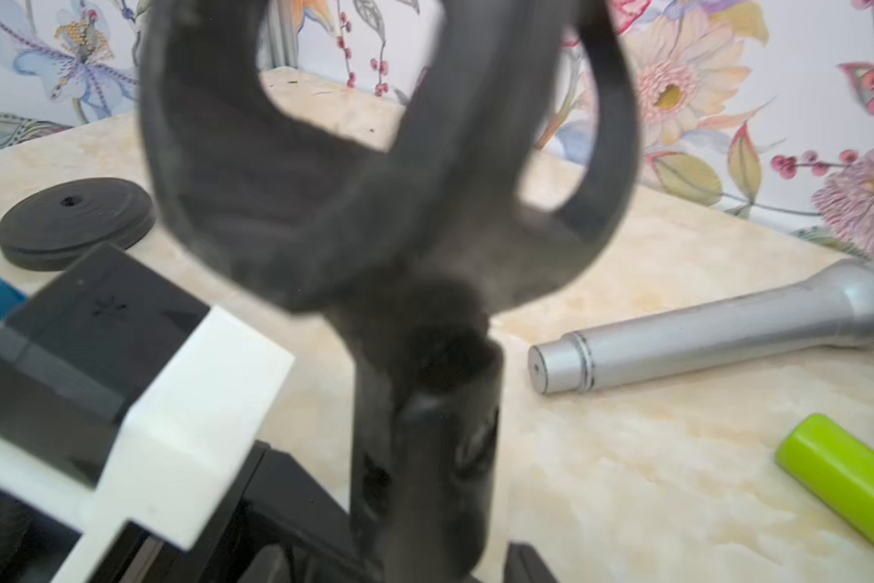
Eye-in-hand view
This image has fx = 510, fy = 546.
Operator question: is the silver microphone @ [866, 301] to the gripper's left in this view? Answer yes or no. no
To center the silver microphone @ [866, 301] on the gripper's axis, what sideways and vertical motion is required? It's 262 millimeters to the right and 45 millimeters down.
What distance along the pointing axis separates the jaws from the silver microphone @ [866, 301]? About 193 millimeters, forward only.
